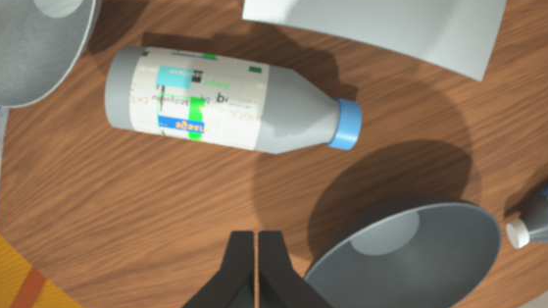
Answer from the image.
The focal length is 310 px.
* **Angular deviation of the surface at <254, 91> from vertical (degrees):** 51
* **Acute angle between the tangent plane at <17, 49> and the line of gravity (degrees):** 38
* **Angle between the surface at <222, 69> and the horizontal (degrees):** 63
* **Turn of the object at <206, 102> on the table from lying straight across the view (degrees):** 13
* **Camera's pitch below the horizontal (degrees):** 59
